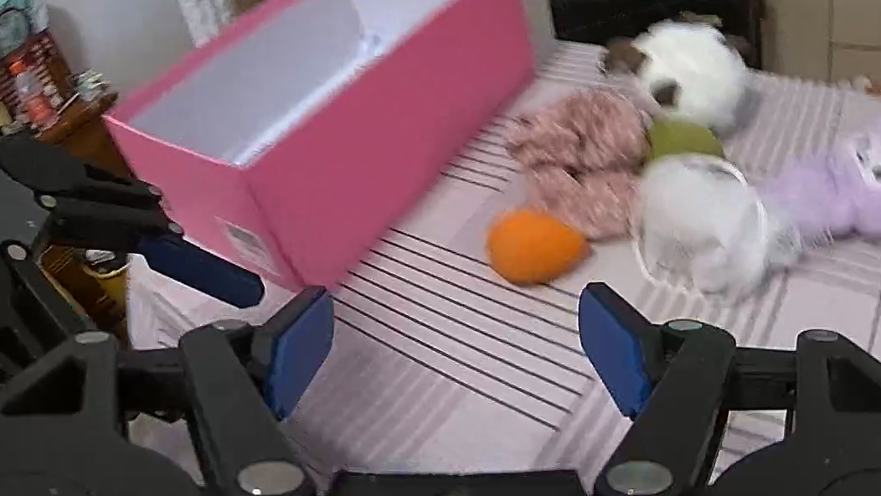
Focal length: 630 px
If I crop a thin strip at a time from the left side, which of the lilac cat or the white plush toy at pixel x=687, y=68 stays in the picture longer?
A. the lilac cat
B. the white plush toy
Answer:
A
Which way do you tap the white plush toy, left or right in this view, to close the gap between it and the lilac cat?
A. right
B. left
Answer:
A
